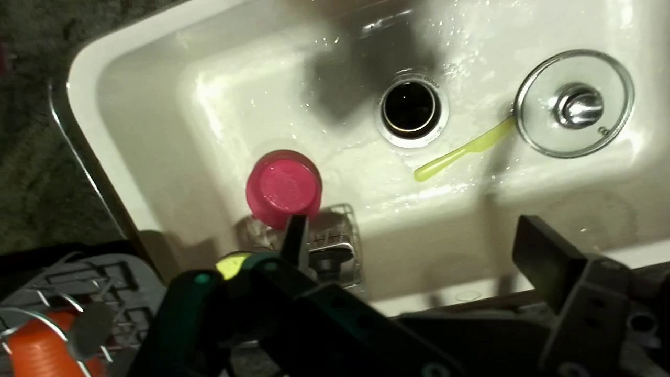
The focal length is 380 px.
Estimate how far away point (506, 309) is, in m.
0.443
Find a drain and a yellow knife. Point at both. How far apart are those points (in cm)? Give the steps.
Drain: pixel (410, 107), depth ≈ 58.3 cm
Yellow knife: pixel (466, 149), depth ≈ 59.3 cm
Difference in the image plane ≈ 10.8 cm
Depth difference = 59.3 − 58.3 = 1.0 cm
Total distance = √(difference in the image plane² + depth difference²) = √(10.8² + 1.0²) = 10.8 cm
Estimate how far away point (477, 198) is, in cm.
60.9
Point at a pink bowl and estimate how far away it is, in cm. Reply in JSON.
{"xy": [288, 183], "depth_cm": 62.0}
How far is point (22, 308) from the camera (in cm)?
44.4
